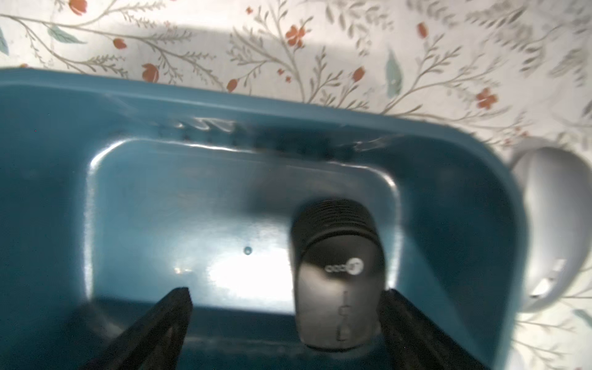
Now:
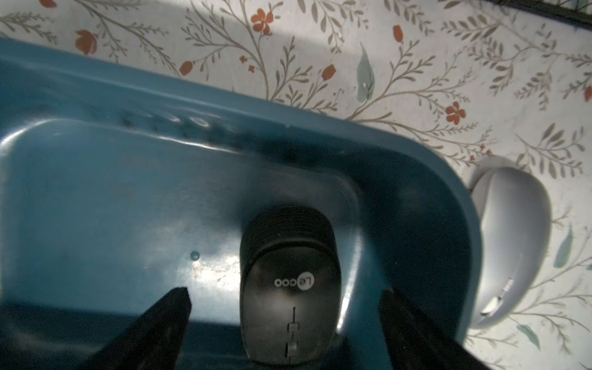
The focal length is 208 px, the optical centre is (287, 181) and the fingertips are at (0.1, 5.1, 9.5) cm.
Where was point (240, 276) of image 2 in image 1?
[291, 267]
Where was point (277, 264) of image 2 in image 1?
[327, 252]
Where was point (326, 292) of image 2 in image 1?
[375, 275]
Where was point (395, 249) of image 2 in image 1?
[436, 233]
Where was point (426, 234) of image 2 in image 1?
[468, 213]
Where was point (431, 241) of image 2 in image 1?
[473, 220]
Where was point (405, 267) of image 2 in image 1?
[449, 249]
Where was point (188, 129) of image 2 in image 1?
[236, 137]
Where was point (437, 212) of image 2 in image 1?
[476, 190]
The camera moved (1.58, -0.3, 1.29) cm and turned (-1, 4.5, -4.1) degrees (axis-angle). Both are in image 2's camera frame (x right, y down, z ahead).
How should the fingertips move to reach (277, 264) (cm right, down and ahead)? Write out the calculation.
Same point in image 1: (327, 252)
Lens distortion: small
Without the rotation = (327, 252) rotated by (1, -4.5, 4.1) degrees = (305, 249)
Shift in x = 305 - 277 = 28 px
Pixels from centre = 305 - 287 = 18 px
Depth = (focal length * move right - pixels from centre * move ahead) / shift = (208 * 1.58 - 18 * 1.29) / 28 = (328.64 - 23.22) / 28 = 305.42 / 28 = 10.9 cm
Right of the camera ~ -0.5 cm
Down from the camera ~ 4.1 cm
From the fingertips = (right, down, depth) - fingertips = (-0.5, 4.1, 10.9) - (0.1, 5.1, 9.5) = (-0.6, -1.0, 1.4) cm
Between the fingers? no
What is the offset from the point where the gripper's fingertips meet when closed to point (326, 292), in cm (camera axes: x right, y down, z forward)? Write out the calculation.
Same point in image 1: (375, 275)
Lens distortion: small
Without the rotation = (375, 275) rotated by (1, -4.5, 4.1) degrees = (349, 273)
Shift in x = 349 - 326 = 23 px
Pixels from centre = 349 - 287 = 62 px
Depth = (focal length * move right - pixels from centre * move ahead) / shift = (208 * 1.58 - 62 * 1.29) / 23 = (328.64 - 79.98) / 23 = 248.66 / 23 = 10.8 cm
Right of the camera ~ 2.0 cm
Down from the camera ~ 5.4 cm
From the fingertips = (right, down, depth) - fingertips = (2.0, 5.4, 10.8) - (0.1, 5.1, 9.5) = (1.9, 0.3, 1.3) cm
Between the fingers? maybe
